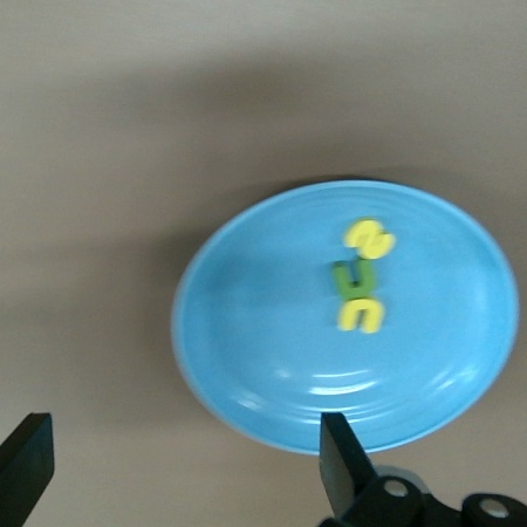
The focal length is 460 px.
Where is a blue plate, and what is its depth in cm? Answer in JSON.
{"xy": [272, 362], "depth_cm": 29.9}
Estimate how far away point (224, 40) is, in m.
0.222
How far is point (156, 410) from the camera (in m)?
0.334
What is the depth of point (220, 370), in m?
0.297
